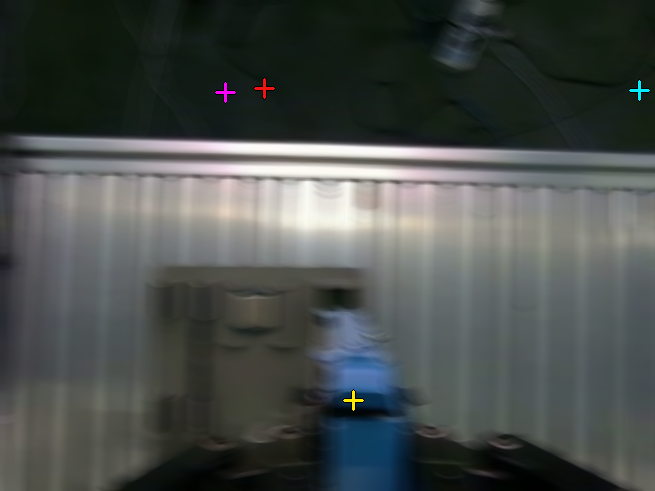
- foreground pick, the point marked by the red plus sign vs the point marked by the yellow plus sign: the point marked by the yellow plus sign
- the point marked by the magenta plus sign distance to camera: 1.27 m
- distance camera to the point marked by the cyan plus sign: 1.28 m
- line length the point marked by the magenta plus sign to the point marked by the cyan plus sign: 1.31 m
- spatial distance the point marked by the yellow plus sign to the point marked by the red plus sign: 1.29 m
